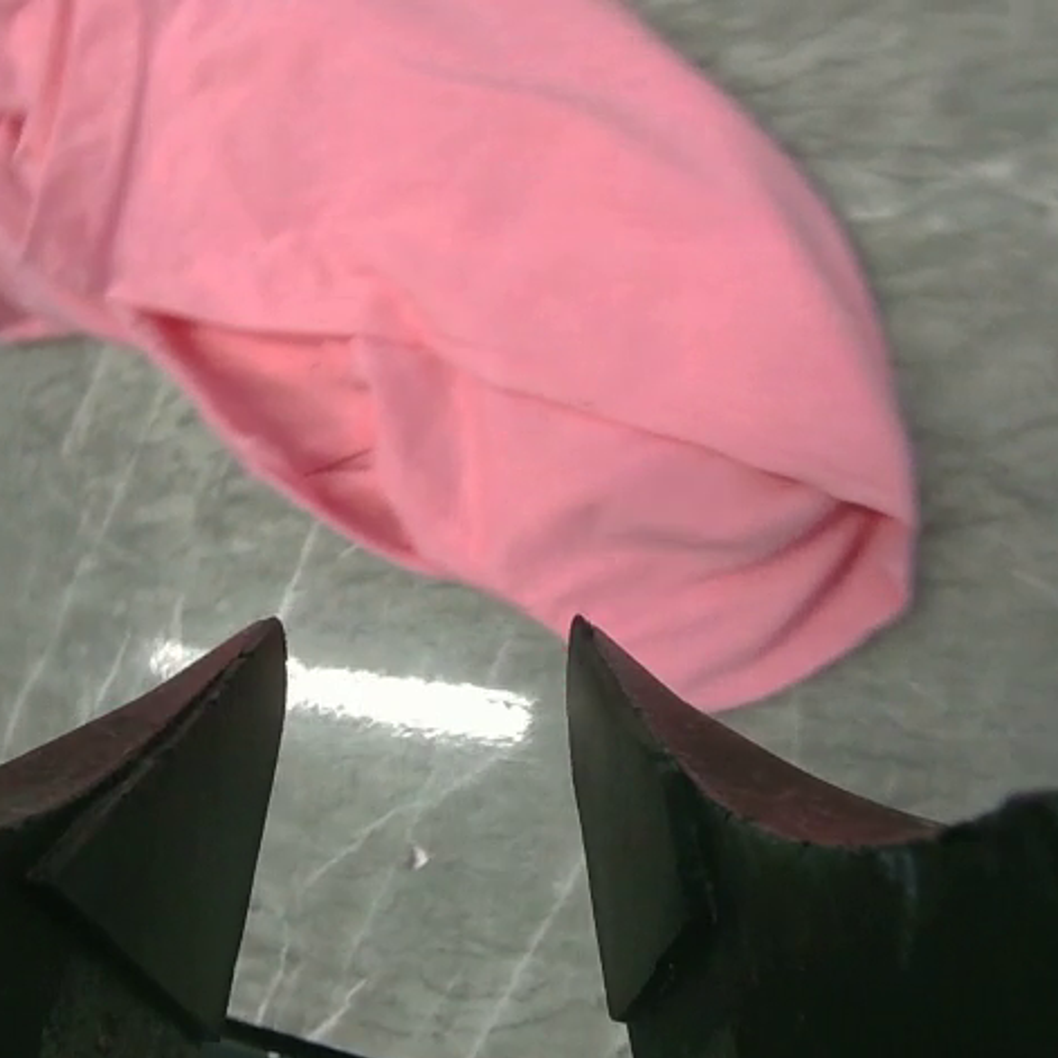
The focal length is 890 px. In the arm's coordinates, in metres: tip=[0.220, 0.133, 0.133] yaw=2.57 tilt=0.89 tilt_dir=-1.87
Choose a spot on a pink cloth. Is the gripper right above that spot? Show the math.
Pink cloth: at (477, 270)
Spot straight below the gripper: (556, 592)
Gap right in the picture ≈ -0.021 m
Gap up in the picture ≈ 0.090 m
Picture right, in the arm's axes = (cos(yaw), sin(yaw)) = (cos(2.57), sin(2.57)) = (-0.841, 0.541)
Picture up, in the arm's axes = (-sin(yaw), cos(yaw)) = (-0.541, -0.841)
Move = gap right × picture right + gap up × picture up = -0.021 × (-0.841, 0.541) + 0.090 × (-0.541, -0.841) = (-0.031, -0.087) m
Goal = tip + move = (0.220, 0.133) + (-0.031, -0.087) = (0.189, 0.046) m
Length of the move = √((-0.031)² + (-0.087)²) = 0.092 m
Lined up (within 0.02 m)? 0.092 ≥ 0.02, so no
